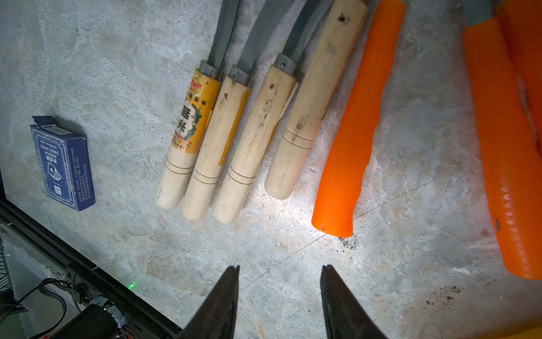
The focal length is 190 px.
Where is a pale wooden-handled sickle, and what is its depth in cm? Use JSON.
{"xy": [349, 11], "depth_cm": 10.7}
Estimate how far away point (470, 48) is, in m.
0.103
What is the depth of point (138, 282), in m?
0.282
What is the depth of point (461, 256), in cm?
14.2
